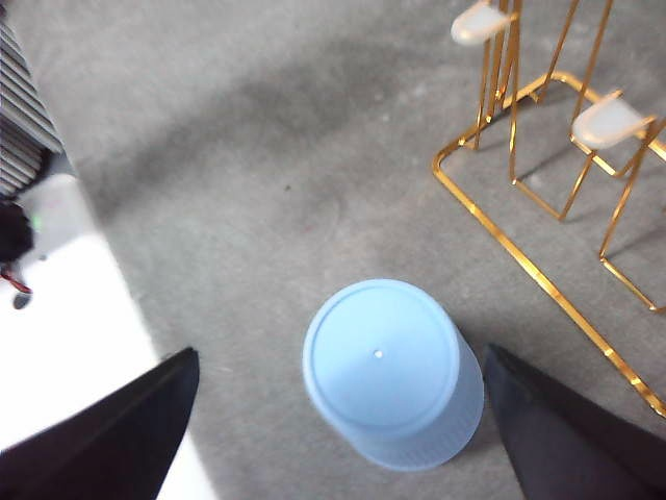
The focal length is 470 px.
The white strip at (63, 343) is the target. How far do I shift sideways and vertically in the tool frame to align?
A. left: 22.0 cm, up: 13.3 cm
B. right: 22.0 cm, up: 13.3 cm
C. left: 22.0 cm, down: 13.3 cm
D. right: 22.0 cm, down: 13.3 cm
C
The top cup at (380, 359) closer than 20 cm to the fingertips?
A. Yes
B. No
A
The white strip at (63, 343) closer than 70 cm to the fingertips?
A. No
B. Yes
B
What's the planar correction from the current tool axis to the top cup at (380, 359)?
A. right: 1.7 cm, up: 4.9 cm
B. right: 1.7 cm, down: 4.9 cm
B
